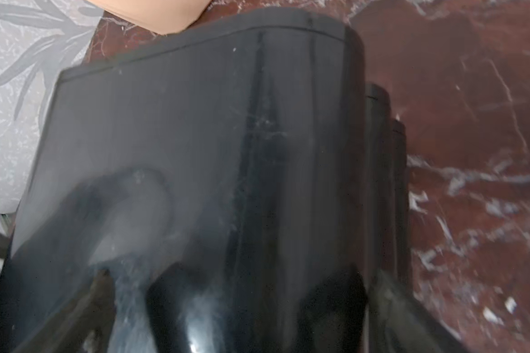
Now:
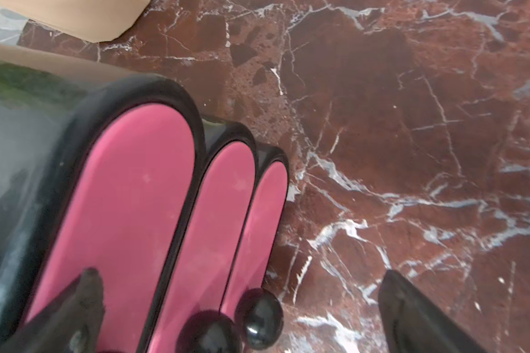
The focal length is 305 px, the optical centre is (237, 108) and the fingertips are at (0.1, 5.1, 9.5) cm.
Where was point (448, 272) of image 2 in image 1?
[511, 243]
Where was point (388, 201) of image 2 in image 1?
[449, 176]
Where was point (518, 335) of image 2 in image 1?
out of view
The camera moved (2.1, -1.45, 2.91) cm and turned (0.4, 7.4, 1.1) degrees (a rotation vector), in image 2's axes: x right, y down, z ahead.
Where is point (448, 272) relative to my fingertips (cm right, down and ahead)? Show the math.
In image 1: (511, 243)
Lens distortion: small
With the camera's turn undone = (511, 243) rotated by (-0.4, -7.4, -1.1) degrees = (450, 228)
Disparity in y = 228 − 272 = -44 px
Pixels from centre = 228 − 108 = 120 px
Depth = (focal length × move down − pixels from centre × move ahead) ÷ disparity = (305 × (-1.45) − 120 × 2.91) ÷ (-44) = (-442.25 − 349.2) ÷ (-44) = -791.45 ÷ (-44) = 18.0 cm
Right of the camera ≈ 12.5 cm
Down from the camera ≈ 9.0 cm
Offset = (right, down, depth) − fingertips = (12.5, 9.0, 18.0) − (0.1, 5.1, 9.5) = (12.4, 3.9, 8.5) cm
Would closing now pinch that exact spot? no
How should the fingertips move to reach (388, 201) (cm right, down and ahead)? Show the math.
In image 1: (449, 176)
Lens distortion: small
With the camera's turn undone = (449, 176) rotated by (-0.4, -7.4, -1.1) degrees = (397, 170)
Disparity in y = 170 − 201 = -31 px
Pixels from centre = 170 − 108 = 62 px
Depth = (focal length × move down − pixels from centre × move ahead) ÷ disparity = (305 × (-1.45) − 62 × 2.91) ÷ (-31) = (-442.25 − 180.42) ÷ (-31) = -622.67 ÷ (-31) = 20.1 cm
Right of the camera ≈ 10.0 cm
Down from the camera ≈ 5.7 cm
Offset = (right, down, depth) − fingertips = (10.0, 5.7, 20.1) − (0.1, 5.1, 9.5) = (9.9, 0.6, 10.6) cm
Would closing now pinch that exact spot? no
